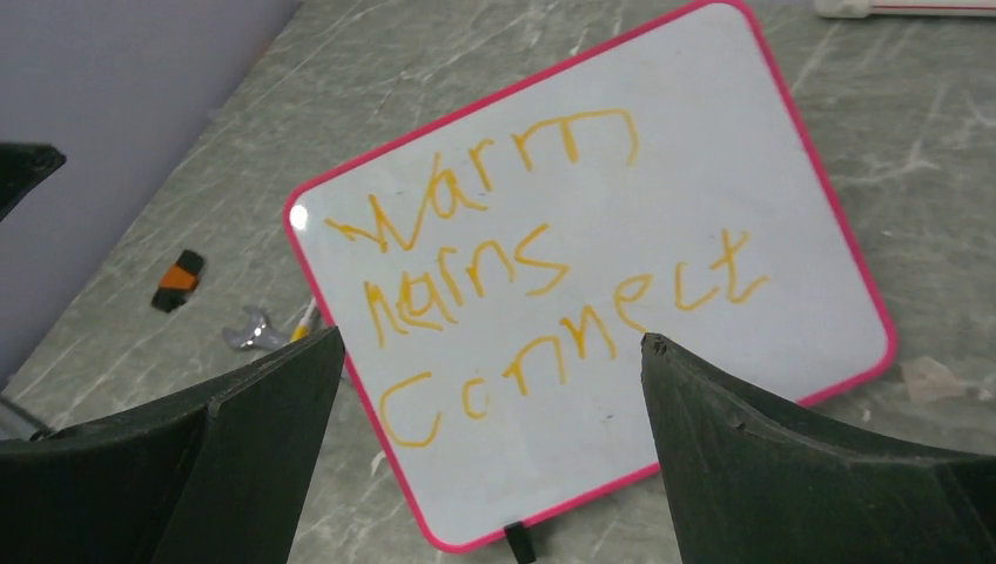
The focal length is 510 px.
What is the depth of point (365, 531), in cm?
40.9
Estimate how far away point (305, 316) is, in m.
0.51
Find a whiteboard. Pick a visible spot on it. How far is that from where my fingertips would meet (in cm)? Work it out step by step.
Where the fingertips would meet: pixel (487, 343), depth ~ 14.9 cm
Whiteboard: pixel (624, 182), depth ~ 34.3 cm
Ahead = object depth - fingertip depth = 34.3 - 14.9 = 19.4 cm
Right of the fingertips ~ 8.5 cm
Down from the fingertips ~ -8.4 cm
Total distance = sqrt(ahead**2 + right**2 + down**2) = sqrt(19.4**2 + 8.5**2 + (-8.4)**2) = 22.8 cm
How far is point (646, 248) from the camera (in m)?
0.34
